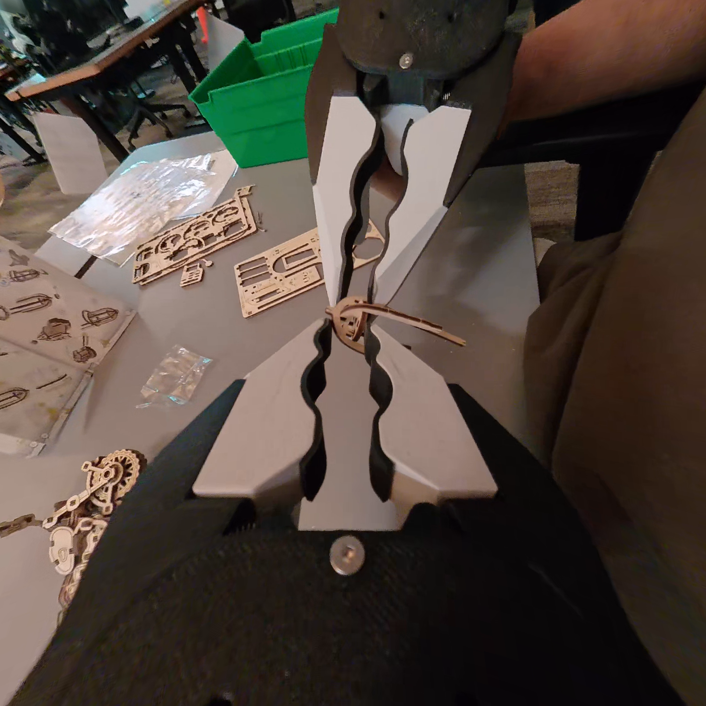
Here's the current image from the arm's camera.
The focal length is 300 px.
The distance from the camera to the spot at (223, 230) is 39.3 centimetres.
From the camera's viewpoint, the closer of the spot at (45, 196) and the spot at (63, 390) is the spot at (63, 390).
The spot at (132, 46) and the spot at (223, 230) sit about 226.8 centimetres from each other.
Along the camera's viewing axis, the spot at (579, 217) is 33.2 centimetres out.
Comparing the spot at (217, 335) with the spot at (235, 194), the object at greater depth is the spot at (235, 194).
From the spot at (45, 196) to the spot at (579, 217) it is 413.1 centimetres.
Along the camera's viewing axis, the spot at (132, 46) is 165.7 centimetres out.
Going straight from the spot at (63, 390) to the spot at (217, 335) covers 15.5 centimetres.
